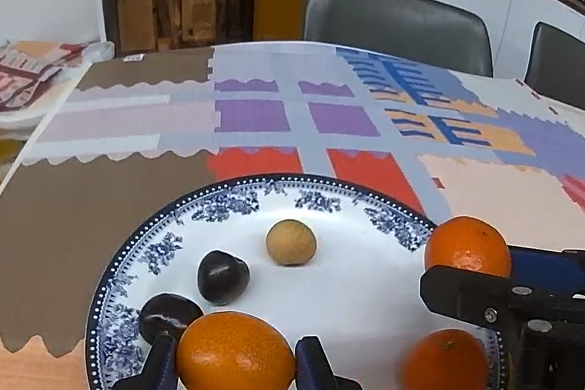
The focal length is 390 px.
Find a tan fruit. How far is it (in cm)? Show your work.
Pixel: (291, 245)
Endpoints: (265, 242), (316, 242)
Size in the image = 316 - 265 = 51 px
Actual size ≈ 2.8 cm
Distance from the camera = focal length · actual size / size in the image = 390 · 2.8 / 51 = 21.4 cm
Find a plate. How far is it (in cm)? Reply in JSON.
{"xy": [178, 225], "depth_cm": 22.6}
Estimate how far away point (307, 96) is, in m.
0.379
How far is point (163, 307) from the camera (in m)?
0.168
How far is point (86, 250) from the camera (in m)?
0.225
